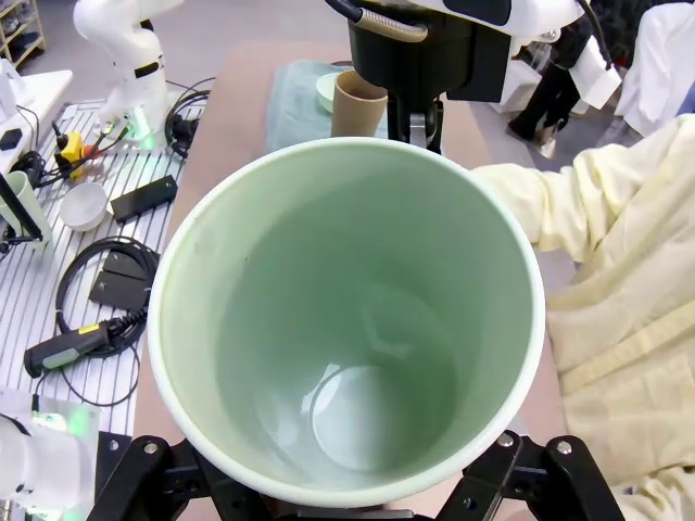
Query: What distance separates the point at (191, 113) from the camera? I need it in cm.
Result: ~86.4 cm
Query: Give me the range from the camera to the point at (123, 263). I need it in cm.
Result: ~65.0 cm
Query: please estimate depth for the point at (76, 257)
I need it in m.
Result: ~0.641 m
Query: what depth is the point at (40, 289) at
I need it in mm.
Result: ~601 mm
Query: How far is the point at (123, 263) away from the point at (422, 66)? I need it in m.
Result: ~0.674 m
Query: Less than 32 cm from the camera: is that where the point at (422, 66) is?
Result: Yes
